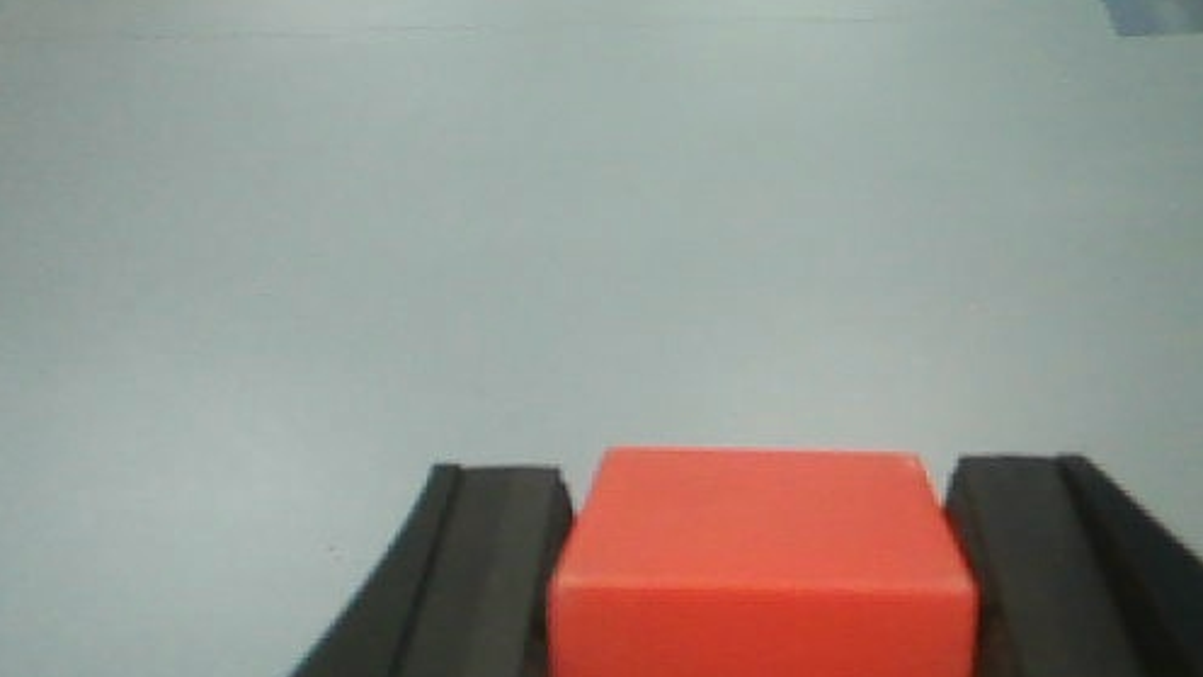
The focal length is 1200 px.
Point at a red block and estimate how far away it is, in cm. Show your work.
Pixel: (765, 610)
Opposite edges: (551, 644), (973, 644)
Span in the image = 973 − 551 = 422 px
True span ≈ 3.3 cm
Depth = focal length × true span / span in the image = 1200 × 3.3 / 422 = 9.4 cm
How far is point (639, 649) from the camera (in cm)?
9.5
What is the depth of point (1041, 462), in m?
0.112
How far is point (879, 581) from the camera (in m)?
0.094
